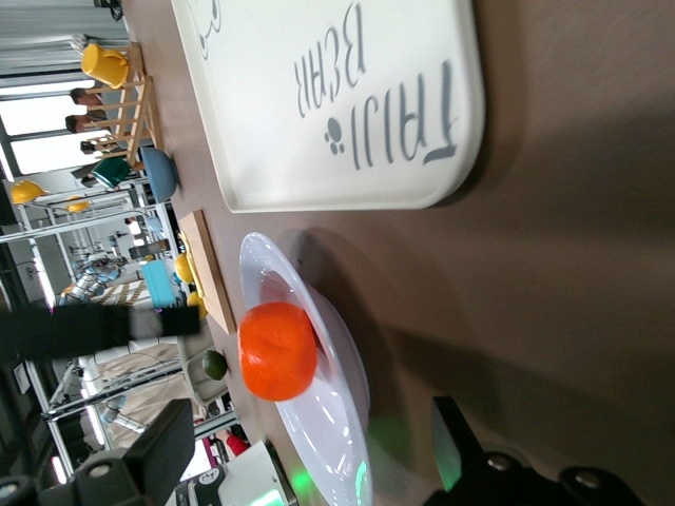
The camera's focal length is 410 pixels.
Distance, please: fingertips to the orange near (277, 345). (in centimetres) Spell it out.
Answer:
Eleven centimetres
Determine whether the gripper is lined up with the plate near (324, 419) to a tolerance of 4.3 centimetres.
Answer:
No
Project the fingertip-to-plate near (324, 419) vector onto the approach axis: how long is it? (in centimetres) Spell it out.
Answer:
Seventeen centimetres
